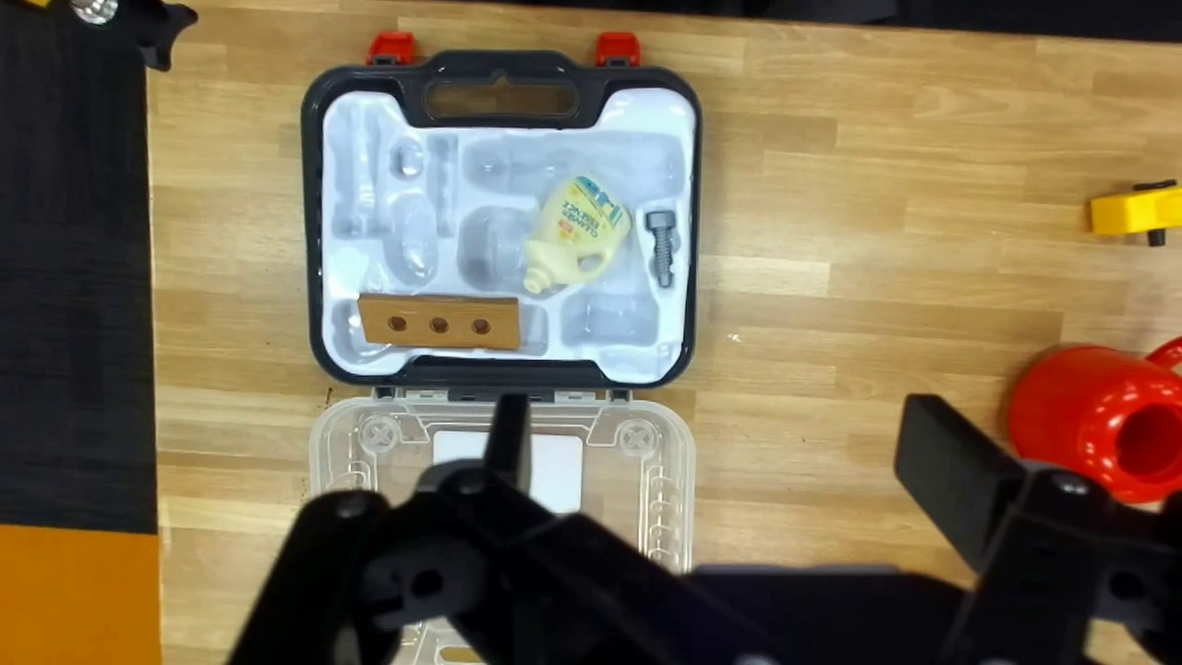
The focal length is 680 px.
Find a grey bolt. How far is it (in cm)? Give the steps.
Location: (661, 247)
Opposite edges: (661, 211), (661, 286)
Span in the image = 286 - 211 = 75 px
True span ≈ 5.4 cm
Distance = focal length · true span / span in the image = 680 · 5.4 / 75 = 49.0 cm
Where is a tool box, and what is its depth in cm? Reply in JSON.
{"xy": [312, 241], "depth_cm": 48.5}
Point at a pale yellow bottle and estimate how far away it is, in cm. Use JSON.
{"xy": [578, 231], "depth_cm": 45.8}
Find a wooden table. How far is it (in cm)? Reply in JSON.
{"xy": [812, 276], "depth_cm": 53.9}
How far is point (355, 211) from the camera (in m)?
0.484
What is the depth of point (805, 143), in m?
0.524
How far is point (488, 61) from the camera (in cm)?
46.4
